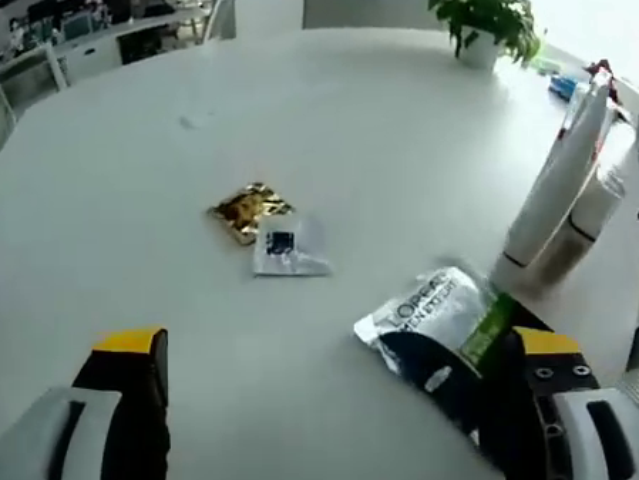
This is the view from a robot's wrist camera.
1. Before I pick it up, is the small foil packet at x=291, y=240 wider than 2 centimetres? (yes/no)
yes
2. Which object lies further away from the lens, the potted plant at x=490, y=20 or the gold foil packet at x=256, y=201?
the potted plant
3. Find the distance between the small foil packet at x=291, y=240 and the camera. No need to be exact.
25 centimetres
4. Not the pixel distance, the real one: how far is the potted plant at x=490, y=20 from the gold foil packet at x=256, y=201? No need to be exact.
86 centimetres
